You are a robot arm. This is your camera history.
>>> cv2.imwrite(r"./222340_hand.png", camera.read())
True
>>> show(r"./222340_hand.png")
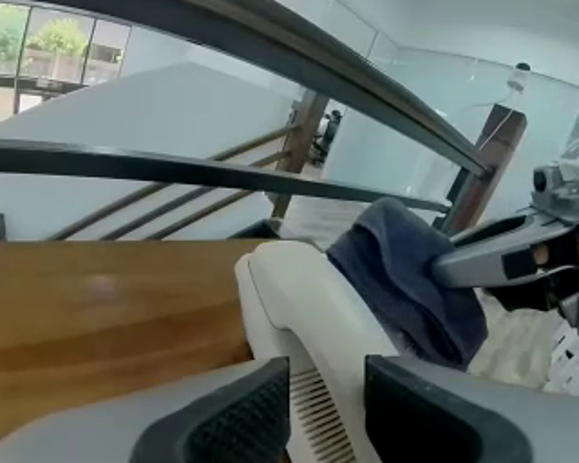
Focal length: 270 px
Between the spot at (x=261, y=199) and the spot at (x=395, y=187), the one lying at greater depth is the spot at (x=395, y=187).
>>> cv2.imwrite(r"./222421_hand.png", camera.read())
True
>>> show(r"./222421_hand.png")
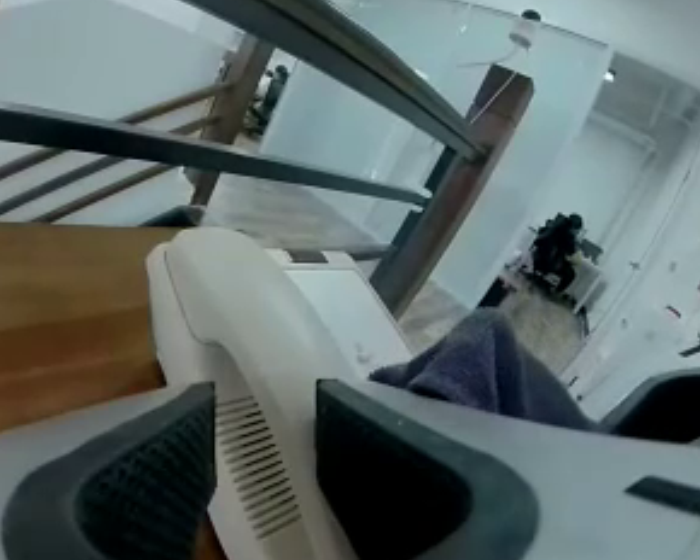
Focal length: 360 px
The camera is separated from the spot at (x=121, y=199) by 1.83 meters.
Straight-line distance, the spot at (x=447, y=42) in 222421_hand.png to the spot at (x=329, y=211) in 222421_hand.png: 2.31 meters.
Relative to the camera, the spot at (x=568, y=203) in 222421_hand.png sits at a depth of 5.28 meters.
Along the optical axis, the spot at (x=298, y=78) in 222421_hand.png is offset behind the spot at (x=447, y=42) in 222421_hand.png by 0.69 meters.
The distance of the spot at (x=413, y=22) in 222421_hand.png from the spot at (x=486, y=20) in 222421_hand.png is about 0.84 meters.
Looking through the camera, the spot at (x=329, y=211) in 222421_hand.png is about 4.01 meters away.
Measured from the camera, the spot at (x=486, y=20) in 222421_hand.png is 3.27 meters away.
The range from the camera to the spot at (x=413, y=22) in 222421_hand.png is 3.64 meters.
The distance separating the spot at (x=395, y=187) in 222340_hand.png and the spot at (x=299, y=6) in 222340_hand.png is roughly 2.91 meters.
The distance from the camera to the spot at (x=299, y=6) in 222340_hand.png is 3.03 meters.
